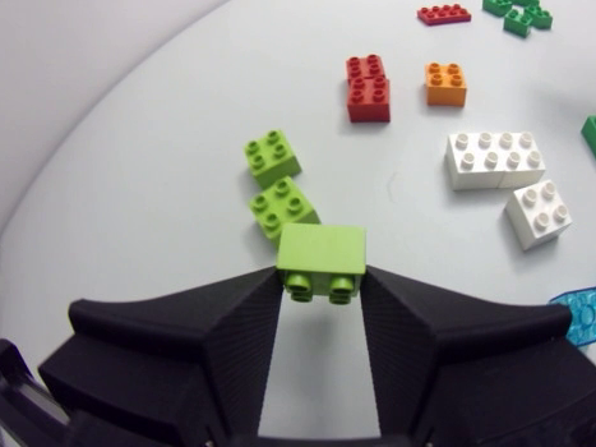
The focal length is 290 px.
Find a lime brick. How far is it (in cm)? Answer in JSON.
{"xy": [271, 155], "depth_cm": 19.5}
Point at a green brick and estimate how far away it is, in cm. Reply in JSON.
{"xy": [322, 250], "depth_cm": 10.3}
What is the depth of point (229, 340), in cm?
5.4
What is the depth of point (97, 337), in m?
0.039
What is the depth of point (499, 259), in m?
0.139
